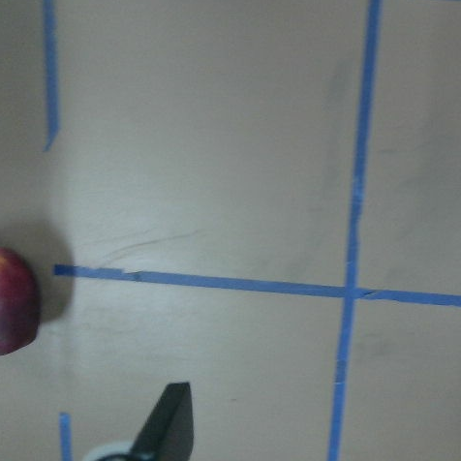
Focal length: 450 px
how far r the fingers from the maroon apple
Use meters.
0.290
